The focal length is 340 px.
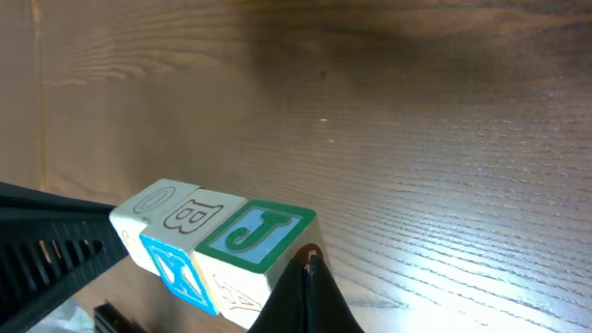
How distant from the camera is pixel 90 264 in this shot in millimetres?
147

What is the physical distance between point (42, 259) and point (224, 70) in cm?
23.8

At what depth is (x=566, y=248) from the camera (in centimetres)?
17.0

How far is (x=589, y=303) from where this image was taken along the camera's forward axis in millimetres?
166

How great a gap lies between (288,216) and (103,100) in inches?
21.21

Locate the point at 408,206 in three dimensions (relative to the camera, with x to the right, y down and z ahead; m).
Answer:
(0.074, 0.027, 0.222)

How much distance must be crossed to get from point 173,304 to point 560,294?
40.9cm

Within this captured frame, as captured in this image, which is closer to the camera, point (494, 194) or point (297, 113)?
point (494, 194)

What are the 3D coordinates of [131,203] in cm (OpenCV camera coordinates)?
(-6.8, 1.5, 14.0)

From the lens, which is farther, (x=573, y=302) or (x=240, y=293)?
(x=573, y=302)

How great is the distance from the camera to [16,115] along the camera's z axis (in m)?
0.748

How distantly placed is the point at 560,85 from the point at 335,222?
6.38 inches

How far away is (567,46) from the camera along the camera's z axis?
0.534 feet

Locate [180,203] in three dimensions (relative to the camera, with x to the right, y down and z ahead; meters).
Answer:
(-0.044, 0.014, 0.128)

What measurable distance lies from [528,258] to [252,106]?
23.5 cm

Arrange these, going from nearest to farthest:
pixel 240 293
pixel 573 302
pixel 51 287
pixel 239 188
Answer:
1. pixel 240 293
2. pixel 51 287
3. pixel 573 302
4. pixel 239 188

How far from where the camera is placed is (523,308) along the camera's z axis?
18.4 centimetres

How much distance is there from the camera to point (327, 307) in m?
0.065

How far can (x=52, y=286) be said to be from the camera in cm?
14.1

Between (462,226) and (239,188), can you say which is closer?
(462,226)

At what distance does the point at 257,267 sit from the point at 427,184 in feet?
0.510

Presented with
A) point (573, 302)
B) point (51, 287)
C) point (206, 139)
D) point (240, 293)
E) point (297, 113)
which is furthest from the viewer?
point (206, 139)

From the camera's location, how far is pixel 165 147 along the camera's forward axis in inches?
16.49
